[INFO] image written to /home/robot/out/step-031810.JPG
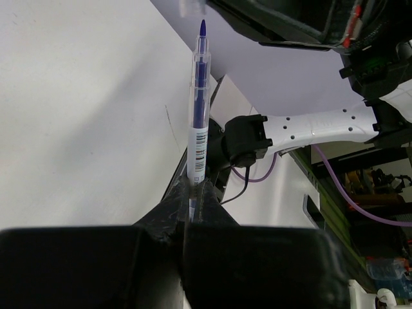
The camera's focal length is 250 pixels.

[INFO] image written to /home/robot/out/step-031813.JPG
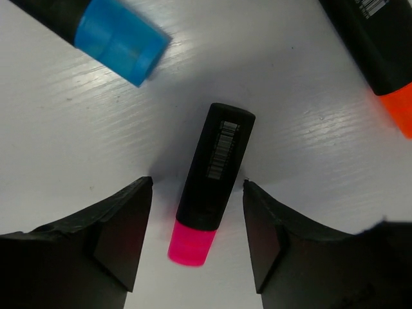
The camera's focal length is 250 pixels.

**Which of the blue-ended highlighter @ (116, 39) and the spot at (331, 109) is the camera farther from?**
the spot at (331, 109)

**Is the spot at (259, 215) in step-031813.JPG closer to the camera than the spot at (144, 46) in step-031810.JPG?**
yes

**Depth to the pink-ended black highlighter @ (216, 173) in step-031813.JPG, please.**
approx. 5.4 inches

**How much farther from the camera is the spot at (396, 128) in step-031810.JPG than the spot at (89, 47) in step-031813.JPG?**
11.9 inches

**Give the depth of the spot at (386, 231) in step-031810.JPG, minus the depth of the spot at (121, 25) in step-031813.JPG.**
134.0 inches

